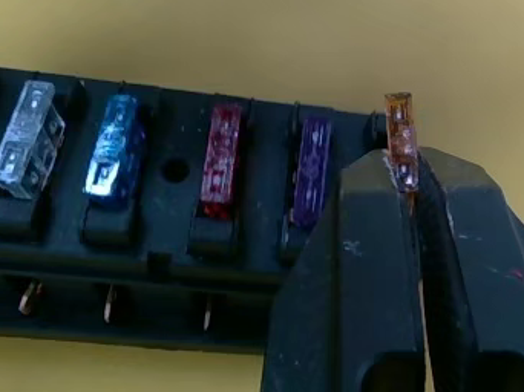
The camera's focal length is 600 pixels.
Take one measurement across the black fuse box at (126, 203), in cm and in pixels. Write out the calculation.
Real size: about 4.8 cm
Opposite edges: (110, 341), (141, 86)
Size in the image = sqrt((141 - 110)^2 + (341 - 86)^2) = 257 px
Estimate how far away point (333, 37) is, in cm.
15.7
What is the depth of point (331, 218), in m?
0.077
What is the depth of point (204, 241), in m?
0.099
